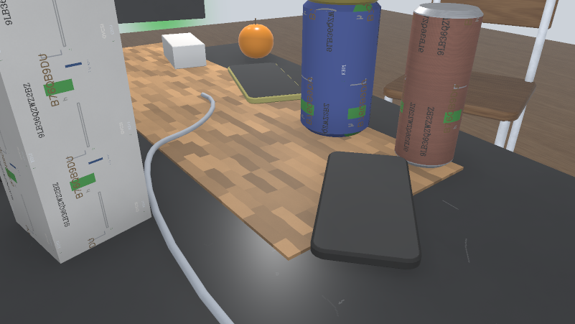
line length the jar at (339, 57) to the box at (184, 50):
0.341 m.
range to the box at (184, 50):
0.657 m.
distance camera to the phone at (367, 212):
0.306 m.
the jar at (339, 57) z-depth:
0.396 m.
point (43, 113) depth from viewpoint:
0.235 m.
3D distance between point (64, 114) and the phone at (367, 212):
0.205 m.
